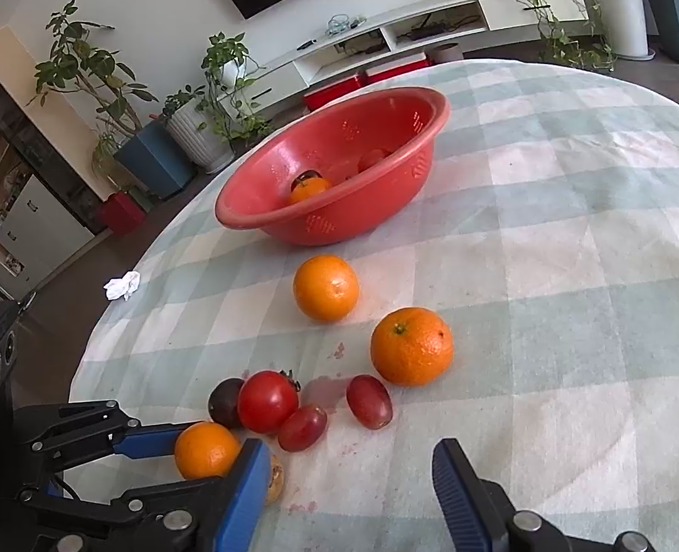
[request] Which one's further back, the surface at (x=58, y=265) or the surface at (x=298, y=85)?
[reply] the surface at (x=58, y=265)
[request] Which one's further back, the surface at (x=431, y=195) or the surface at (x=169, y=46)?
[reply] the surface at (x=169, y=46)
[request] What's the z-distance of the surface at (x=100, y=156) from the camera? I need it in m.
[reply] about 2.49m
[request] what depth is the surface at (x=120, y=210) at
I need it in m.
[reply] about 2.54m
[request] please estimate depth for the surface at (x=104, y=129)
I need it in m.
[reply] about 2.39m
